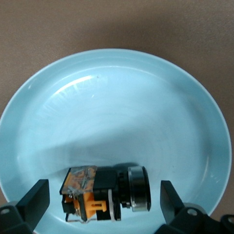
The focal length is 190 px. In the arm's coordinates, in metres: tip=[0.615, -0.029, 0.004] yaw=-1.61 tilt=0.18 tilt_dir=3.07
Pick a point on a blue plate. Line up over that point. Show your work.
Blue plate: pixel (105, 97)
Spot straight below the gripper: (104, 190)
Error right in the picture ≈ 0.004 m
Error up in the picture ≈ 0.080 m
Picture right, in the arm's axes = (cos(yaw), sin(yaw)) = (cos(-1.61), sin(-1.61)) = (-0.039, -0.999)
Picture up, in the arm's axes = (-sin(yaw), cos(yaw)) = (0.999, -0.039)
Move = error right · picture right + error up · picture up = 0.004 · (-0.039, -0.999) + 0.080 · (0.999, -0.039) = (0.080, -0.007) m
Goal = tip + move = (0.615, -0.029) + (0.080, -0.007) = (0.695, -0.036) m
Distance to move = √(0.080² + (-0.007)²) = 0.080 m
Lined up already (within 0.02 m)? 0.080 ≥ 0.02, so no
